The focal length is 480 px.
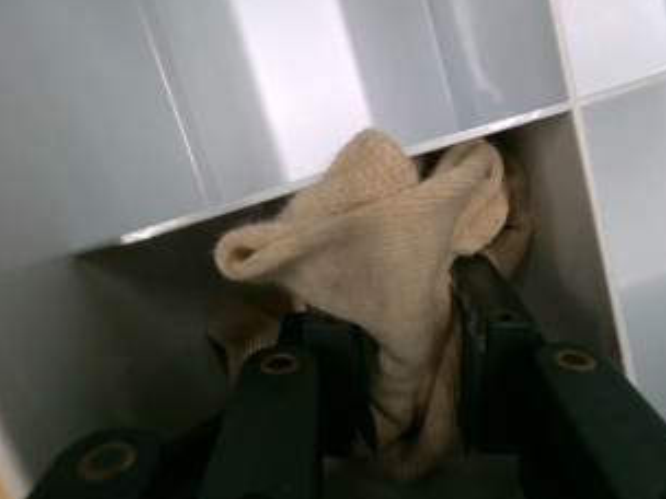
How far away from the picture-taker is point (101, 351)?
0.072 metres

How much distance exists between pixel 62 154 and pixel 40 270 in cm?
2.2

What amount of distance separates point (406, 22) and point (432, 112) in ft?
0.075

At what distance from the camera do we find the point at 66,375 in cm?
6.3

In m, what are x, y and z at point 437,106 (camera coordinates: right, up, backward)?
(0.027, 0.037, -0.121)

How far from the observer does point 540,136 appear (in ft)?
0.256

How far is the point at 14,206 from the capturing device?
0.063 m

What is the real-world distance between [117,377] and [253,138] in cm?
6.9

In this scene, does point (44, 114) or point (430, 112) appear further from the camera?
point (430, 112)

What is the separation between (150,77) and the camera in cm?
11.3

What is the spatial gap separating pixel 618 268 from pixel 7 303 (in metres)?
0.138

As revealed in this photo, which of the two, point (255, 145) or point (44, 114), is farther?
point (255, 145)

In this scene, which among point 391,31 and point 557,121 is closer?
point 557,121

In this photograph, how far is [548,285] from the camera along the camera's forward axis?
0.077 m

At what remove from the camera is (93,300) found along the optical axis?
7.3 centimetres

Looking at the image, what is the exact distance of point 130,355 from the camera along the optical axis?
79 millimetres

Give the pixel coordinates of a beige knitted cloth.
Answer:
(386, 228)

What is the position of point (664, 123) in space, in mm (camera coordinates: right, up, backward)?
(88, 34, -122)
